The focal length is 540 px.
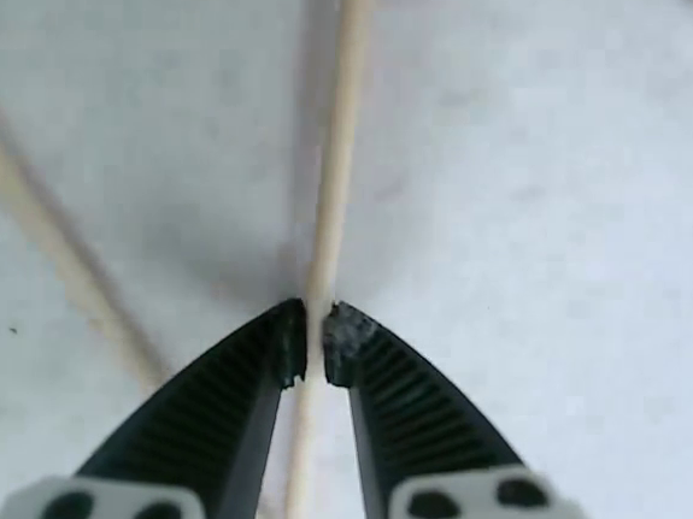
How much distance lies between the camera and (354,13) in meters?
0.12

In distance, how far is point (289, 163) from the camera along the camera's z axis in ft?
0.42

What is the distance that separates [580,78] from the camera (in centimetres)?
12.9

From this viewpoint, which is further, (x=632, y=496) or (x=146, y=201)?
(x=632, y=496)

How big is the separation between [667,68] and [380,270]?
0.08 m

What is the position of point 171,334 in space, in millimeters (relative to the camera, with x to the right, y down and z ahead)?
(-45, 19, 139)

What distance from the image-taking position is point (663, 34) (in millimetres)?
127

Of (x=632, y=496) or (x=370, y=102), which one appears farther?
(x=632, y=496)

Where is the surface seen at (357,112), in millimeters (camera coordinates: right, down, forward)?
(2, -34, 125)

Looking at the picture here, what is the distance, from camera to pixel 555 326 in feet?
0.49

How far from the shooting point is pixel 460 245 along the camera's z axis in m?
0.14

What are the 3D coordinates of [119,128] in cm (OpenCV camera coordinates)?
(-5.0, -2.9, 12.1)

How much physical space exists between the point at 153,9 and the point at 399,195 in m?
0.07

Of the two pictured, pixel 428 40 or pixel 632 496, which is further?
pixel 632 496

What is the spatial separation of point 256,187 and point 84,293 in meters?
0.05

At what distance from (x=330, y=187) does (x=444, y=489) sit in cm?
7.2

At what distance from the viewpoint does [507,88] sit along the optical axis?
127 mm

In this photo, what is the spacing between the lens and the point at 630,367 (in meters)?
0.16

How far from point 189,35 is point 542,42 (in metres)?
0.08

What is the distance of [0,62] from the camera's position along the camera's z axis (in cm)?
11.4

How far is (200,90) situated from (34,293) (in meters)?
0.06
